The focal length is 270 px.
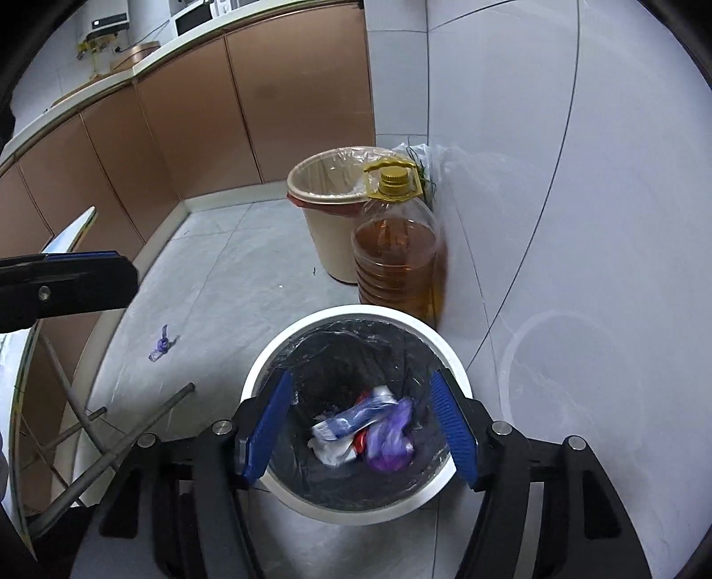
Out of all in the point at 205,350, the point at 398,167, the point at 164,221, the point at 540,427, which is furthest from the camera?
the point at 164,221

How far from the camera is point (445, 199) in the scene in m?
0.47

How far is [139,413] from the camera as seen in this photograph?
50.6 centimetres

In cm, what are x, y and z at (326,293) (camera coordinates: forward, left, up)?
(69.8, 8.6, 2.4)

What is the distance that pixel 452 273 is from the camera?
43.3 centimetres

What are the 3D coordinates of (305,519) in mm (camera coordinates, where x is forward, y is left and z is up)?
(378, 101, -392)

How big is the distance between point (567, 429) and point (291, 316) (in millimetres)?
626

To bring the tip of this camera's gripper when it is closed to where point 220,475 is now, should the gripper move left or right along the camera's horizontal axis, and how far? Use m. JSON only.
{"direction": "left", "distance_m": 0.038}

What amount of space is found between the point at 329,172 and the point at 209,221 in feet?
2.21

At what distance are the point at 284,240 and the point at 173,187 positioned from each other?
0.67 m

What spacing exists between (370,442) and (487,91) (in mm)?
458

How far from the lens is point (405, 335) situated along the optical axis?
0.32 metres

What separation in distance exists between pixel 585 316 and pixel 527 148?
12.6 centimetres

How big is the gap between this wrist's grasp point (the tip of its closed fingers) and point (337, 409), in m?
0.34

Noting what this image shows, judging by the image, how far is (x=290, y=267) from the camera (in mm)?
771

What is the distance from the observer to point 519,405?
6.81 inches

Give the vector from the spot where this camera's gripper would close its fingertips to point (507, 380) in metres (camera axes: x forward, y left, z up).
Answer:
(0.072, -0.122, -0.028)

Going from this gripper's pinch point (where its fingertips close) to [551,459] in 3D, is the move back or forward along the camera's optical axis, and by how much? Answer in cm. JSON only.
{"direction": "back", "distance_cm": 7.2}

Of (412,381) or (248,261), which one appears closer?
(412,381)

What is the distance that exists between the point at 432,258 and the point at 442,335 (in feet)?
0.51

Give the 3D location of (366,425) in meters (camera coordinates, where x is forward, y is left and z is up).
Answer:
(0.370, -0.009, -0.176)

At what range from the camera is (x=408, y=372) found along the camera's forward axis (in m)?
0.36

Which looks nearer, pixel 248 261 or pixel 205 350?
pixel 205 350

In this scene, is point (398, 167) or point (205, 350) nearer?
point (398, 167)

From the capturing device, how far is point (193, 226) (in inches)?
39.46

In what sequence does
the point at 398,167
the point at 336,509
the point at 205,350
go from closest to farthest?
1. the point at 336,509
2. the point at 398,167
3. the point at 205,350

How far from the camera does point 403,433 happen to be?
367 mm
